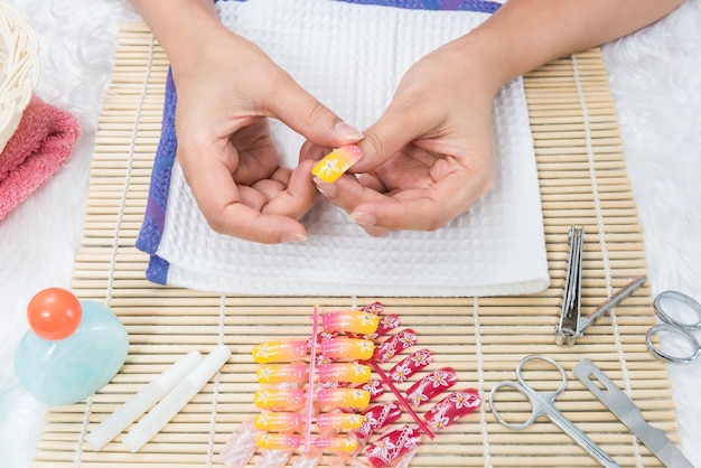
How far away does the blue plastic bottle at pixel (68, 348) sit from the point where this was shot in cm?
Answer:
62cm.
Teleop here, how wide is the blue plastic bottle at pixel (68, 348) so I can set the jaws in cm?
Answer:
6cm.
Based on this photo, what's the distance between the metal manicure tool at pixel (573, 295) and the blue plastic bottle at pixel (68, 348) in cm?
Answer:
29cm.
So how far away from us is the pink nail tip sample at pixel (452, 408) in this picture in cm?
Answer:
64cm.
